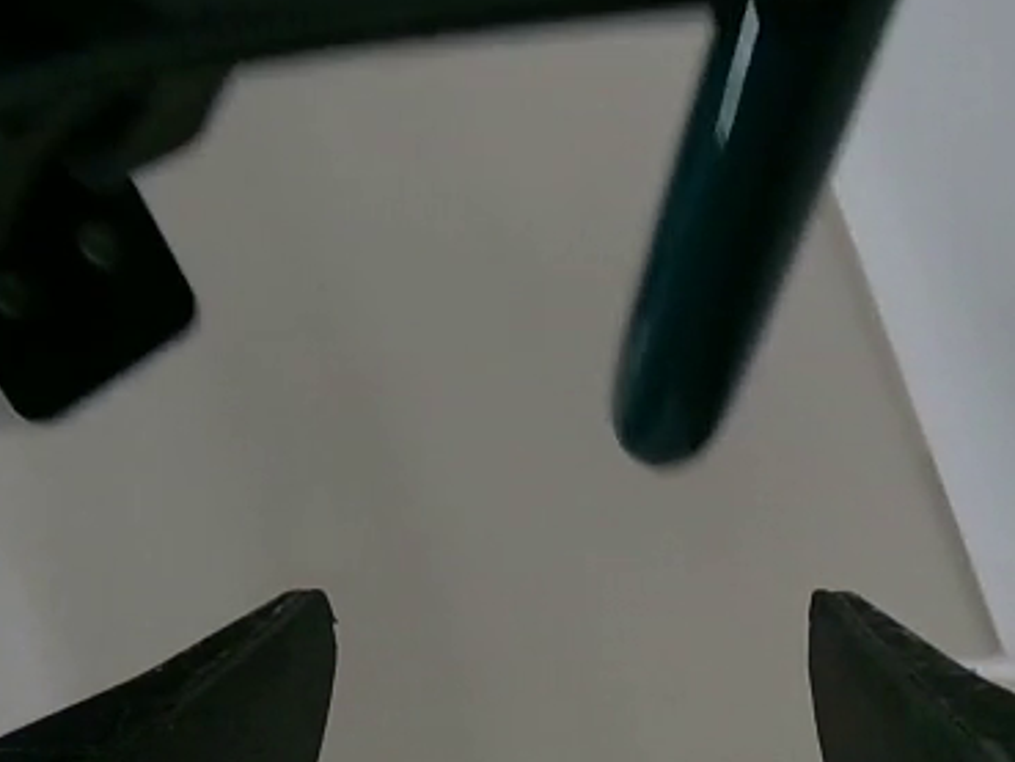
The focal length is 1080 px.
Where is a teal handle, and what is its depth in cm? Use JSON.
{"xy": [724, 237], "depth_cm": 9.1}
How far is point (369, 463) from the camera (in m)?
0.447
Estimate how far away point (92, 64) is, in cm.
10.0
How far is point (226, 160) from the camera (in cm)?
45.4
